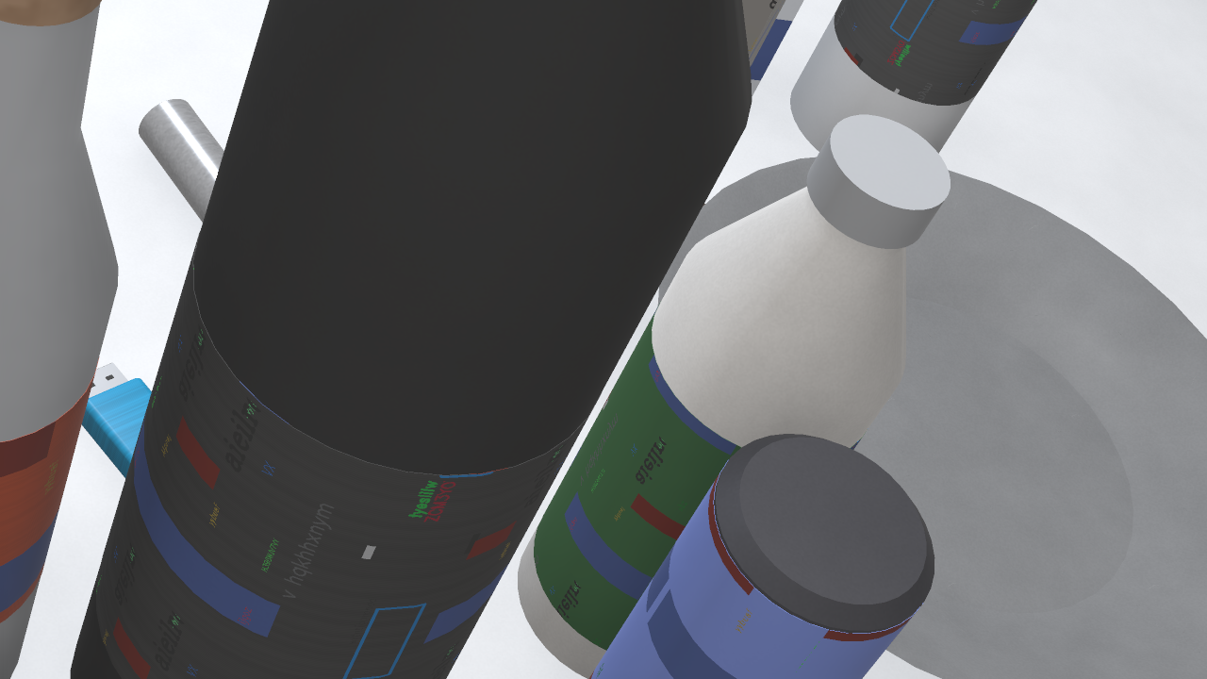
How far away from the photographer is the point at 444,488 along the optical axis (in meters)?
0.398

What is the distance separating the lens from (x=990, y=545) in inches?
25.65

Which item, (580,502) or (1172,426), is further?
(1172,426)

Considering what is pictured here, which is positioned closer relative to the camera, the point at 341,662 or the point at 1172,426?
the point at 341,662

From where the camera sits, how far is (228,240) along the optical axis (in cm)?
38.3

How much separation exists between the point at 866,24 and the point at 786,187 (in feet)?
0.226

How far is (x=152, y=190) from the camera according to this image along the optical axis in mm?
632

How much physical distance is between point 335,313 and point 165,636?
120mm

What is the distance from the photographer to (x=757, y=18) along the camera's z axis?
0.524 metres

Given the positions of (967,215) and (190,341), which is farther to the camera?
(967,215)

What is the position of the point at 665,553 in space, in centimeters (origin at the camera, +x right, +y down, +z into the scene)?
(1.6, 5.5, 52.7)

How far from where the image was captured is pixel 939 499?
65.7 centimetres

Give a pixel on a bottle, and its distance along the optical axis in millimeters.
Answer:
[736,373], 482 millimeters

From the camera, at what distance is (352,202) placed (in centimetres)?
35.0

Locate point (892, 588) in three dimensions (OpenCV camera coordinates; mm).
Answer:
(63, 54, 445)

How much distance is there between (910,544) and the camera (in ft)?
1.495

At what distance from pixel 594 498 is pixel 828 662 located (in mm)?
106

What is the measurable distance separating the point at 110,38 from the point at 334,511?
1.041ft
